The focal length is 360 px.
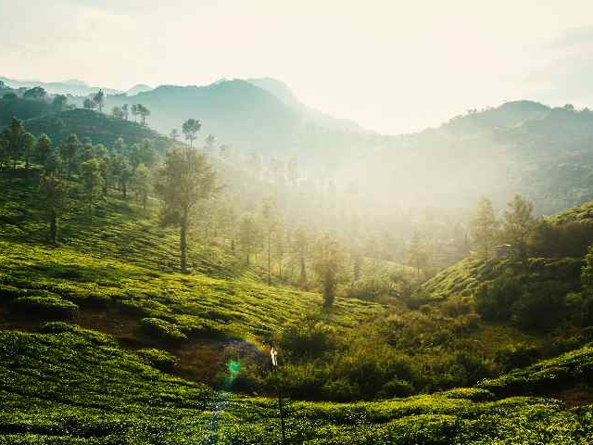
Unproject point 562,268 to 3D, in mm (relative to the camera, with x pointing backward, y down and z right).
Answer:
(-70093, 9008, 52025)

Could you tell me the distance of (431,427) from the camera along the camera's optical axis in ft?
83.2

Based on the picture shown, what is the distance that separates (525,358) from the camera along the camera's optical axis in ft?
135

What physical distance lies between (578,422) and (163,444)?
26.6m

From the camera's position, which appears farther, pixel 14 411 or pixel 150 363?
pixel 150 363

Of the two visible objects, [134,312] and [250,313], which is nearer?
[134,312]

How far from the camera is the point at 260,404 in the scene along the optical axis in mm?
31375

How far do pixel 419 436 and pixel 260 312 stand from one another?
38.5 m

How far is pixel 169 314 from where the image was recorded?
4774cm

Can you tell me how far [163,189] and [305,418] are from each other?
209ft

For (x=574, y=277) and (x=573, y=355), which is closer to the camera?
(x=573, y=355)

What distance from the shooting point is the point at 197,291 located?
62900 millimetres

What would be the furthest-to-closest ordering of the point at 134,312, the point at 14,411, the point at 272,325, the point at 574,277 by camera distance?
1. the point at 574,277
2. the point at 272,325
3. the point at 134,312
4. the point at 14,411

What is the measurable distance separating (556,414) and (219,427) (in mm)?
23555

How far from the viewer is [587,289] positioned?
5295 centimetres

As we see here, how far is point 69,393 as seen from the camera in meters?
26.8

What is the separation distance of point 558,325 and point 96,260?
80.5 meters

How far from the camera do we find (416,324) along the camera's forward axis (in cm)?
6453

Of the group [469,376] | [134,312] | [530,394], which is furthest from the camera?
[134,312]

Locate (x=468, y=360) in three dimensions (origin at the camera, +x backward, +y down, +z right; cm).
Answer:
(-4224, 1618, 2016)

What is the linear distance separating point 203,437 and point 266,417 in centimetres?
645

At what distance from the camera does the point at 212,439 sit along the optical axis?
2333cm

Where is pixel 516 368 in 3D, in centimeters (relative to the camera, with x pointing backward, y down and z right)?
(-3869, 1574, 2369)
